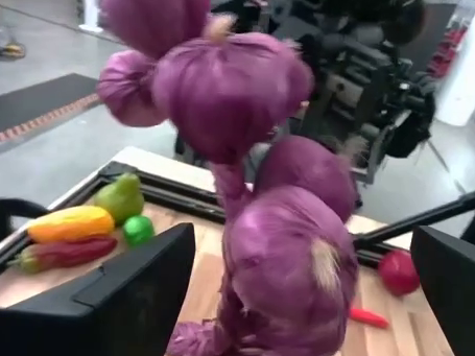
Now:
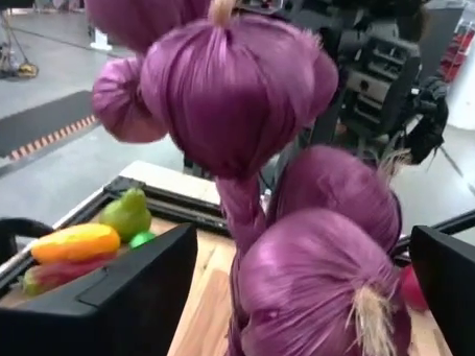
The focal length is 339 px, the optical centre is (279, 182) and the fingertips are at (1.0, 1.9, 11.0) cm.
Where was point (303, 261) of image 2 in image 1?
[277, 223]
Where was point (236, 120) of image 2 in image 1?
[227, 120]
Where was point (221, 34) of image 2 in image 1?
[218, 54]
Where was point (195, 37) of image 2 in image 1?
[198, 55]
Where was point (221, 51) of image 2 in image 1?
[218, 68]
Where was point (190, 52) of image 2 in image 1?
[194, 67]
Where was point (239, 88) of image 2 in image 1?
[231, 96]
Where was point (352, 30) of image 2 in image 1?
[337, 34]
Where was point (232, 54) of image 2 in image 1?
[226, 70]
